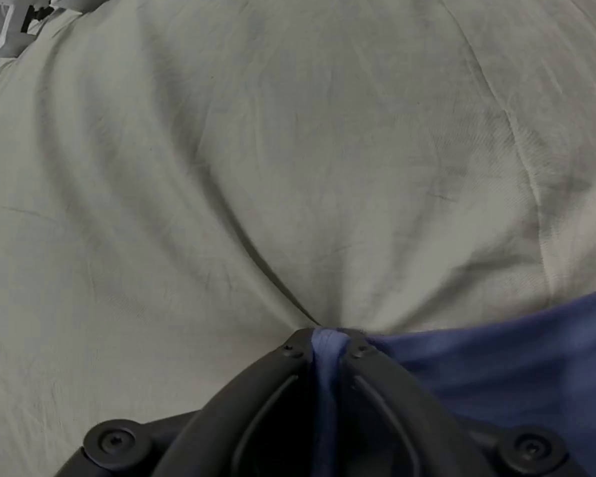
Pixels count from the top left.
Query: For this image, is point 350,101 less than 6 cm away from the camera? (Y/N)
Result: N
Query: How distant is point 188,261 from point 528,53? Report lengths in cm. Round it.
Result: ~24 cm
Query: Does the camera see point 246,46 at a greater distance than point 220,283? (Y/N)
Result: Y
